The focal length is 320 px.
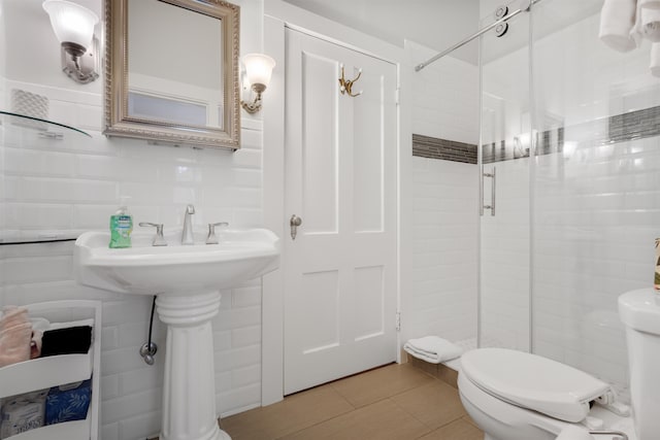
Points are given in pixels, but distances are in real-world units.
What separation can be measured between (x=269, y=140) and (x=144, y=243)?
0.76 meters

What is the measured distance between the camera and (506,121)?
6.95ft

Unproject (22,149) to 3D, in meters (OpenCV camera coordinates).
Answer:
(-1.11, -0.25, 1.17)

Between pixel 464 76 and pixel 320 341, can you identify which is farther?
pixel 464 76

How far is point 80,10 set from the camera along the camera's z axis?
47.5 inches

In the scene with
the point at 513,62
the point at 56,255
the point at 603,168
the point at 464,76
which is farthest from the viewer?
the point at 464,76

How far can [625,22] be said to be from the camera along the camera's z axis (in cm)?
97

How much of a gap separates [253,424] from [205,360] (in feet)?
1.78

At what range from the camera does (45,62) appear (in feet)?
4.03

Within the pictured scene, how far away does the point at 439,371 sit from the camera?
1946 mm

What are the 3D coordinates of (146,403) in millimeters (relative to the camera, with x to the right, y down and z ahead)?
(-801, 803, 1408)

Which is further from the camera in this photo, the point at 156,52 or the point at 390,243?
the point at 390,243

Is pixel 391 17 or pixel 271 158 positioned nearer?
pixel 271 158

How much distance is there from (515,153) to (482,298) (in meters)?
0.98

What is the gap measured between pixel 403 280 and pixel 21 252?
193cm

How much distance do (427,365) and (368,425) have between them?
0.66 metres

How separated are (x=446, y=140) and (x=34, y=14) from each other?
2303 millimetres

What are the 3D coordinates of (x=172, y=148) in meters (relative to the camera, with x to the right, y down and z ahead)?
(-0.71, -0.32, 1.46)

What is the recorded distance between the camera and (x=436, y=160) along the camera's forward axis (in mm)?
2344

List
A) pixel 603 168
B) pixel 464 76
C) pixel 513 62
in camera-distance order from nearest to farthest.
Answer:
pixel 603 168 < pixel 513 62 < pixel 464 76

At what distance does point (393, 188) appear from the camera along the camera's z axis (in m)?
2.14

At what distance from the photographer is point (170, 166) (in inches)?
57.2

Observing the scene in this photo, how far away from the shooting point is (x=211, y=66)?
1.51 meters
